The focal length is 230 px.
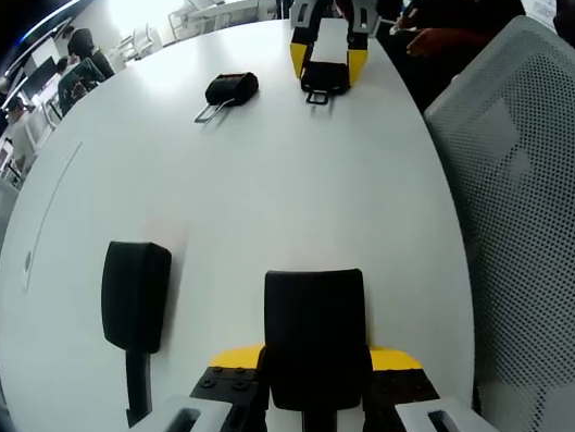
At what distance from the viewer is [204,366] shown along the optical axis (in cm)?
11.4

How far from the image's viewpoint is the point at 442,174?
0.522 feet

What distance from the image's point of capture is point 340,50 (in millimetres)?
289

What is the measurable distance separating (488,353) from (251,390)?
6.69 inches

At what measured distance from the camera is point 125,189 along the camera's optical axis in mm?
193

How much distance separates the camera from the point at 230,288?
13.6cm

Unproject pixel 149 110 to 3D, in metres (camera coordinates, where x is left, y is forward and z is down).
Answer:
(0.203, 0.265, -0.155)

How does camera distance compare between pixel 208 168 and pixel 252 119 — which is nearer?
pixel 208 168

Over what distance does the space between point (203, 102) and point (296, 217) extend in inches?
7.80

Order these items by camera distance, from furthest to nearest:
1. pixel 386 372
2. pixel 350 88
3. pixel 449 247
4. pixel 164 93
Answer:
pixel 164 93 → pixel 350 88 → pixel 449 247 → pixel 386 372

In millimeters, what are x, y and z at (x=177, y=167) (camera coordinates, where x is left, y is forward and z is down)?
(103, 194, -47)

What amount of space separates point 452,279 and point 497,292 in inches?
1.85

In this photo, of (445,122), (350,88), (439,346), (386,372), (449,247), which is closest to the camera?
(386,372)

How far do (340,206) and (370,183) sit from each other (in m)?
0.03

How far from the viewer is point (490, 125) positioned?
125 millimetres

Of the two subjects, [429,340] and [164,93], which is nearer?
[429,340]

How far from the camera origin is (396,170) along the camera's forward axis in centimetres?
16.5

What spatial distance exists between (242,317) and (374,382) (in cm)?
8.7

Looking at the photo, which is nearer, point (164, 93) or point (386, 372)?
point (386, 372)

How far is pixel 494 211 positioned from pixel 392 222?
0.09m

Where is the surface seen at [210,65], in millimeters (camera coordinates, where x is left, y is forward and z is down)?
(134, 308, -249)

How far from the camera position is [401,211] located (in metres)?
0.15

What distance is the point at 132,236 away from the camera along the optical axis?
165 millimetres
